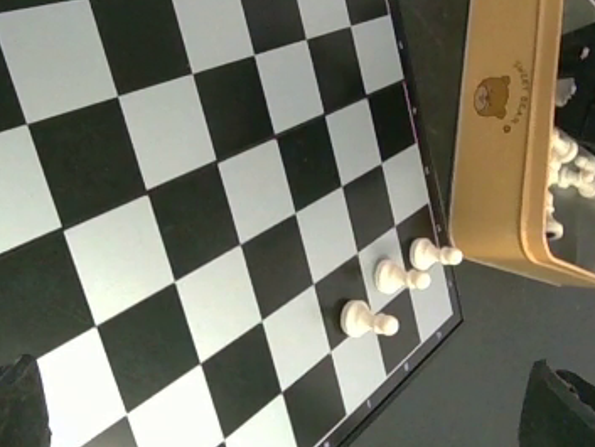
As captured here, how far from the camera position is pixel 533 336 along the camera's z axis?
0.473 metres

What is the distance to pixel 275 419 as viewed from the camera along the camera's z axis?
263 mm

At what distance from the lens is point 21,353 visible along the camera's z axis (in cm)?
18.7

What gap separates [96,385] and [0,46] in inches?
4.11

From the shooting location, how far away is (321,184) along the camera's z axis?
278 millimetres

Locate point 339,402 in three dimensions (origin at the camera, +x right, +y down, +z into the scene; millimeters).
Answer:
(18, 76, 291)

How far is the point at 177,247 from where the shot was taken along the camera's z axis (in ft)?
0.740

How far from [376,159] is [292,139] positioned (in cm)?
5.7

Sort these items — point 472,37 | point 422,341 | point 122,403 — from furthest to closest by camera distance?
point 472,37 > point 422,341 > point 122,403

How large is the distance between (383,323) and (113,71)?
0.152 metres

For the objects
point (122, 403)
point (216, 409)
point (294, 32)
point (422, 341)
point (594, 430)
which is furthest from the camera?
point (422, 341)

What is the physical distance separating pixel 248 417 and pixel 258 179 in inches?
3.50

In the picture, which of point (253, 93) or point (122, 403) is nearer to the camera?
point (122, 403)

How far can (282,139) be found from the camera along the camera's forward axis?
10.27 inches

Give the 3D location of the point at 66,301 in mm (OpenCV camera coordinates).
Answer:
(-69, 23, 197)

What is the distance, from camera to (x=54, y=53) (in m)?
0.190

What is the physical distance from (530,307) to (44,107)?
0.376 meters

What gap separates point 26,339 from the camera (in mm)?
188

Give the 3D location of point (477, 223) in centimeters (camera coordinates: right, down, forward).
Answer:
(10.0, 0.0, 37.1)

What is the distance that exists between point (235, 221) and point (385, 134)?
10.2 centimetres

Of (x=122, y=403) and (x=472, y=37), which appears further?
(x=472, y=37)

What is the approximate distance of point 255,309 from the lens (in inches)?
9.96

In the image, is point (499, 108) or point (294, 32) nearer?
point (294, 32)
